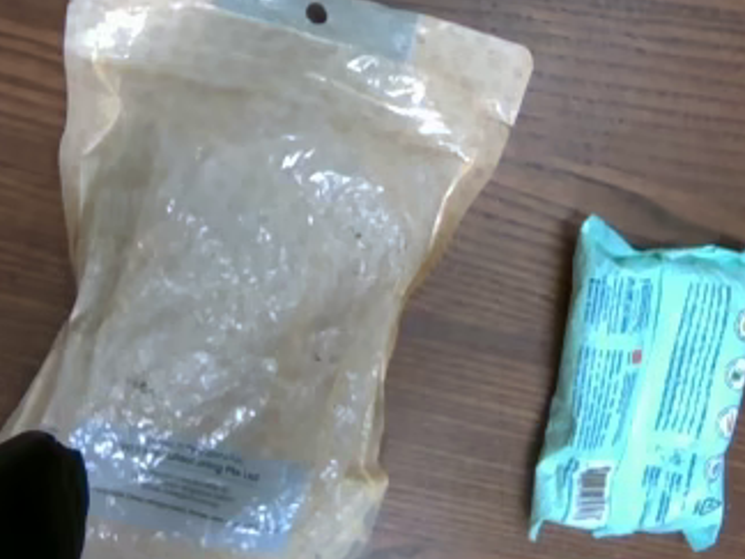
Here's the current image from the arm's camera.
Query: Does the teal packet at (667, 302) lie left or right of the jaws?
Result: right
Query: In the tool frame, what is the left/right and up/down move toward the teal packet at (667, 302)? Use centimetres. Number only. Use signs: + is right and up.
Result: [8.9, -7.8]
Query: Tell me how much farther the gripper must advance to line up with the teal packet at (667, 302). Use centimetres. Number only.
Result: 16.2
